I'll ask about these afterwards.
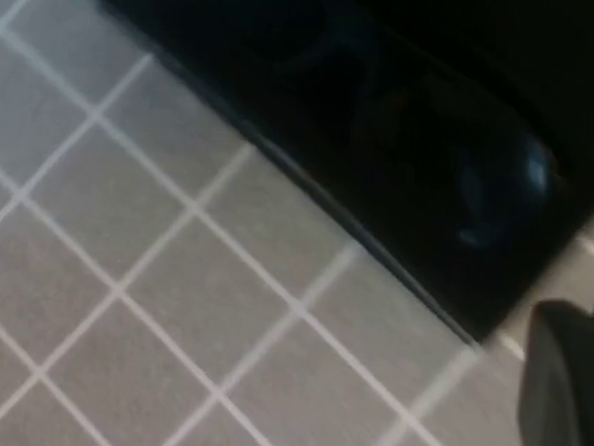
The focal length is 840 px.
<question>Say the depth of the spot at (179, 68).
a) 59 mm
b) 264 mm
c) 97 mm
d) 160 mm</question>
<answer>b</answer>
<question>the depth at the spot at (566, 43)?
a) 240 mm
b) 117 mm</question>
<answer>a</answer>
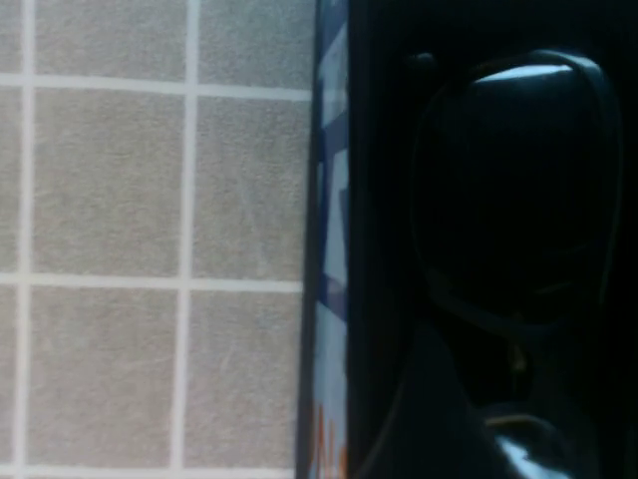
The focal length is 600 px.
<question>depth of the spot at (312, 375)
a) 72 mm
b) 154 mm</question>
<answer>b</answer>
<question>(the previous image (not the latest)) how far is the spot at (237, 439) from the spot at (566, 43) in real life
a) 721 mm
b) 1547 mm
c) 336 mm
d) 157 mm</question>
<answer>d</answer>
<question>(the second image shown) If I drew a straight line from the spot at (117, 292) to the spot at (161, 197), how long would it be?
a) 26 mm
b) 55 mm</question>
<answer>a</answer>
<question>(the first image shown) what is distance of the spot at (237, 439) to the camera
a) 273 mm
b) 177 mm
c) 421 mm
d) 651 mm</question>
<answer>a</answer>
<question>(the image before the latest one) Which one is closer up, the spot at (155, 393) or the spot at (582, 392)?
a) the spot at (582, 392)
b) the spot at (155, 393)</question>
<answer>a</answer>
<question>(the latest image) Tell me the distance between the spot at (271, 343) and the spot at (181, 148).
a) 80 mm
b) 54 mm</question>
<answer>b</answer>
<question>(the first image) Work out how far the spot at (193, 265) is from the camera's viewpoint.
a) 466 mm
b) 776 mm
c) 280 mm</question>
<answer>c</answer>
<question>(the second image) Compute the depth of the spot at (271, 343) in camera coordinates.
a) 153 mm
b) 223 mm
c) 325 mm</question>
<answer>a</answer>
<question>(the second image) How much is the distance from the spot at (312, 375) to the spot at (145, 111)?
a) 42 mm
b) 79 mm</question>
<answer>b</answer>
